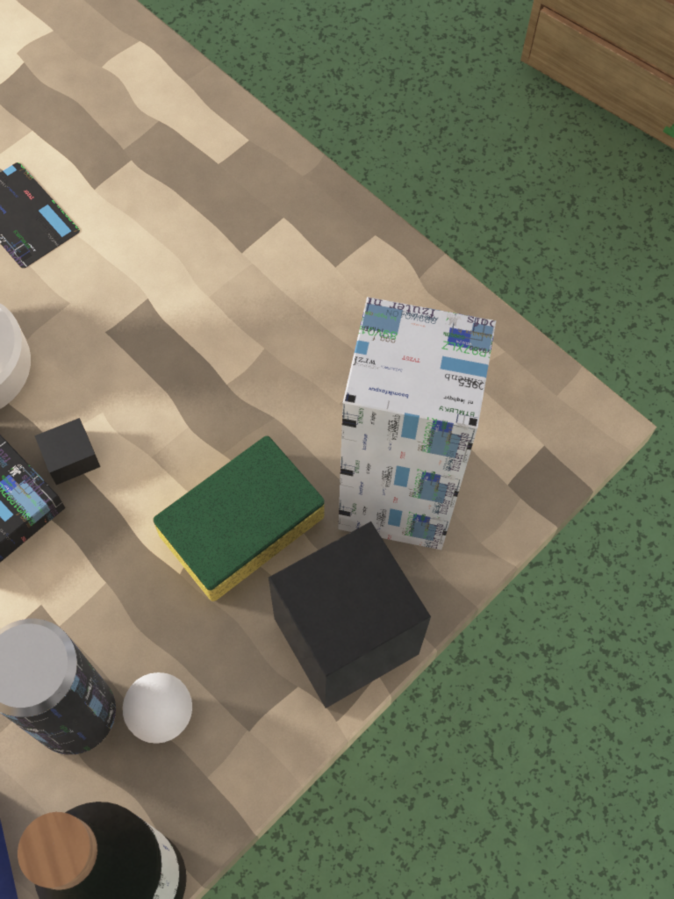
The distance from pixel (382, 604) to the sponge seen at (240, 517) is 0.132 m.
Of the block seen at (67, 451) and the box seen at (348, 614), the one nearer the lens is the box.
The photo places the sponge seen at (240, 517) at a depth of 0.747 m.
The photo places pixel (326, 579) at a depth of 0.667 m.
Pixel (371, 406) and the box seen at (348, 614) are 0.133 m apart.
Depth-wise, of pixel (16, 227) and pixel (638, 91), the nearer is pixel (16, 227).
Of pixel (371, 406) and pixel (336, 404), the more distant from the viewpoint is pixel (336, 404).
